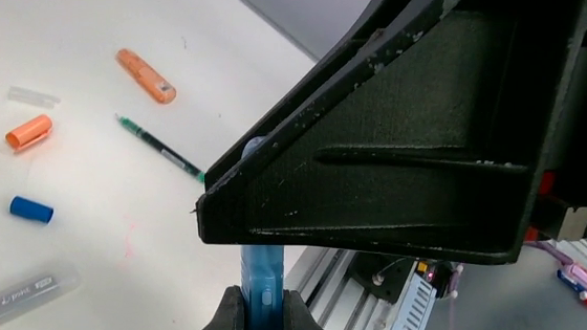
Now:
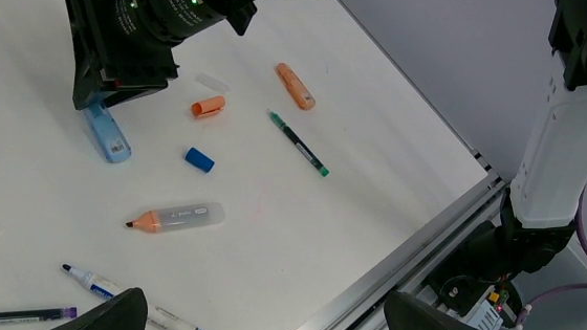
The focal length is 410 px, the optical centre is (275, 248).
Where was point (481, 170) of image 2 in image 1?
hidden
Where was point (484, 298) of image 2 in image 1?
[413, 272]
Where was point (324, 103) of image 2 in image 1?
[187, 89]
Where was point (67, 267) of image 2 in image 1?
out of view
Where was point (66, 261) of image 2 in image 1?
out of view
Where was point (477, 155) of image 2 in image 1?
hidden
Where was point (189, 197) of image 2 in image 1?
[25, 266]
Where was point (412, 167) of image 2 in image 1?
hidden
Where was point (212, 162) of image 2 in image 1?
[49, 210]
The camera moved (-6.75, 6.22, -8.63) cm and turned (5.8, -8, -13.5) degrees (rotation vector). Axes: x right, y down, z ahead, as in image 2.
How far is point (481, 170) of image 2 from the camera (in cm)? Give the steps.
Same point in image 1: hidden, so can't triangulate
Depth ≈ 73.4 cm
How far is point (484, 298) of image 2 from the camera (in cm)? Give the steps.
Same point in image 1: (413, 272)
Lens distortion: small
Without the rotation = (413, 272) rotated by (-5.8, 8, 13.5) degrees = (467, 358)
Shift in y = 358 - 298 = 60 px
Pixels from centre = 358 - 248 = 110 px
Depth = (focal length × move down - pixels from centre × move ahead) / shift = (410 × 6.22 - 110 × (-8.63)) / 60 = (2550.2 - (-949.3)) / 60 = 3499.5 / 60 = 58.3 cm
